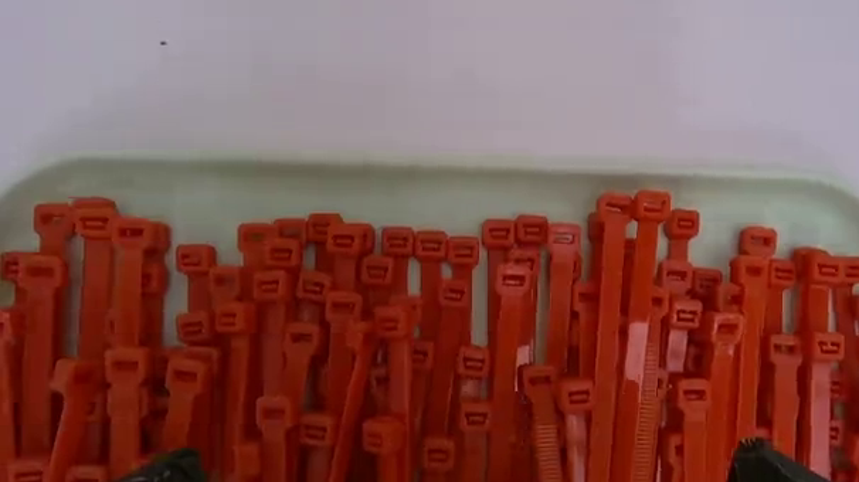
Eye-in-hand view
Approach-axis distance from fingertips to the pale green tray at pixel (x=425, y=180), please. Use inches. Approx. 3.4 in.
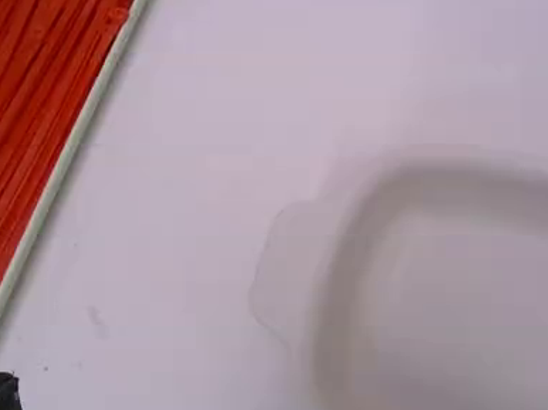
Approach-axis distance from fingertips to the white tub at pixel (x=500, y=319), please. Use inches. Approx. 5.3 in.
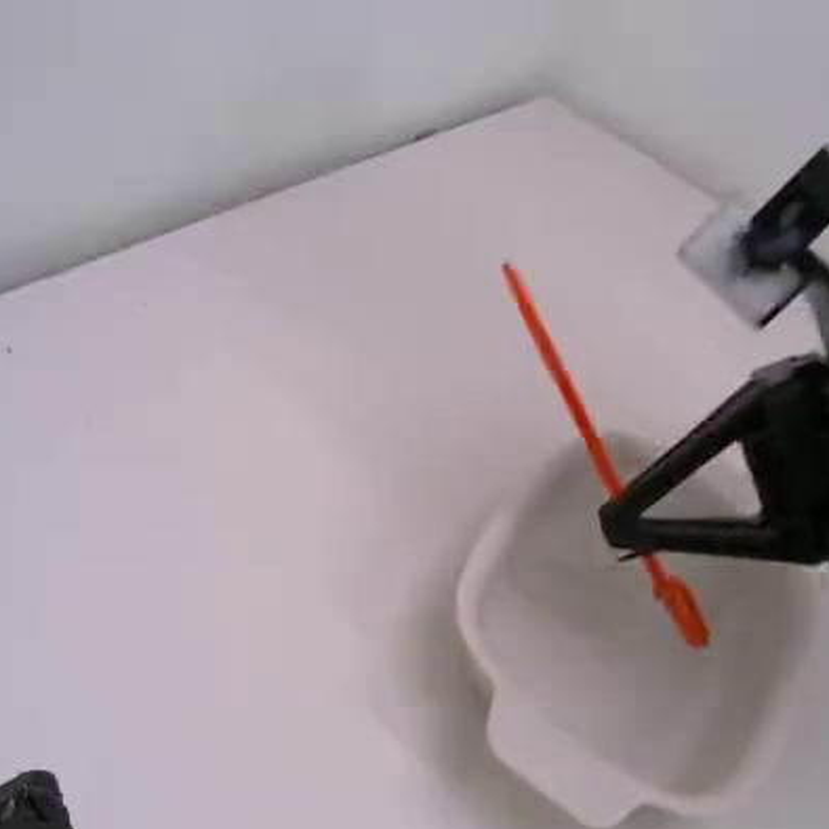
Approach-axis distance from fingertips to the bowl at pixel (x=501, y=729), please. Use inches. Approx. 6.0 in.
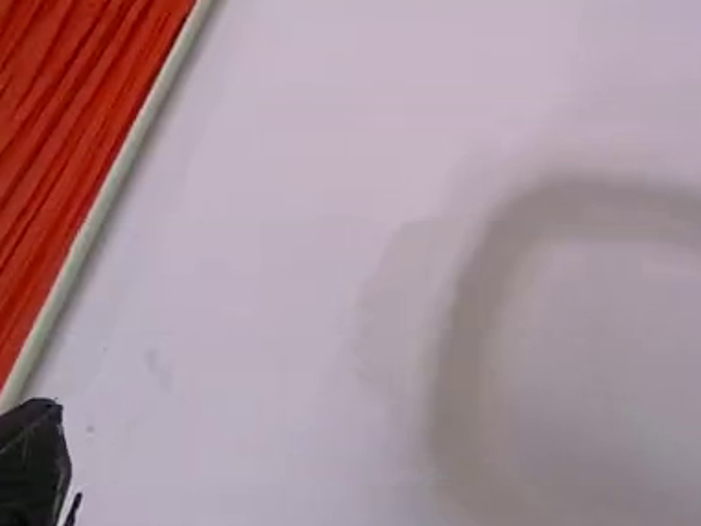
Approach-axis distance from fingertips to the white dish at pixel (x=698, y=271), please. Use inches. Approx. 6.3 in.
